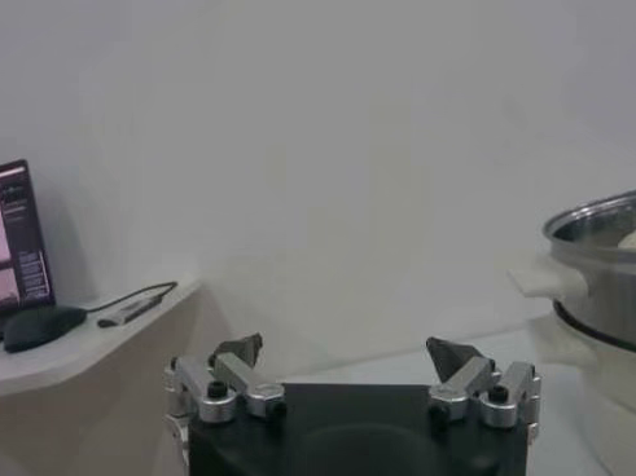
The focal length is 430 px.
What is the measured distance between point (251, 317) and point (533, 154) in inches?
20.93

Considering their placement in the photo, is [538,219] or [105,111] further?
[105,111]

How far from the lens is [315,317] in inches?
28.74

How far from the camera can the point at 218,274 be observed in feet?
2.43

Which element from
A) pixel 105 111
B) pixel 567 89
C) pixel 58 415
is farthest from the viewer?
pixel 58 415

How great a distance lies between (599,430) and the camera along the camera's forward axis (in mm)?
355

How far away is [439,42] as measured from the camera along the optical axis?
2.128 ft

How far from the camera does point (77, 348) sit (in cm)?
46.3

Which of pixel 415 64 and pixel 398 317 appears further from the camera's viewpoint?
pixel 398 317

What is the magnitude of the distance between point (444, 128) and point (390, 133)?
0.279 ft

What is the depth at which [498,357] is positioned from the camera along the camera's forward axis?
0.62 metres

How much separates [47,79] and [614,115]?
92.3 cm

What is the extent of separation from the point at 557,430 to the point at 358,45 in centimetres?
58.3

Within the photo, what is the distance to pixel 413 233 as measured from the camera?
691mm

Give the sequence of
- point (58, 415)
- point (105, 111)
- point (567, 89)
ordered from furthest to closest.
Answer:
point (58, 415), point (105, 111), point (567, 89)

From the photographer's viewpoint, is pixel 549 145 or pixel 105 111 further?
pixel 105 111

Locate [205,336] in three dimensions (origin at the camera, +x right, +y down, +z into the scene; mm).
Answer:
(-200, 175, 760)

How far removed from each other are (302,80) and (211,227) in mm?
284

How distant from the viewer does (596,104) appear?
631 mm

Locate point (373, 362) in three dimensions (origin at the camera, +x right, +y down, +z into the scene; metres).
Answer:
(0.094, 0.209, 0.710)

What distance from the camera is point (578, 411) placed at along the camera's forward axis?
453 mm

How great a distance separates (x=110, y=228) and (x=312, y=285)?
1.211ft

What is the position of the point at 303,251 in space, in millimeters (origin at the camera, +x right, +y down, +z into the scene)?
(-23, 23, 717)
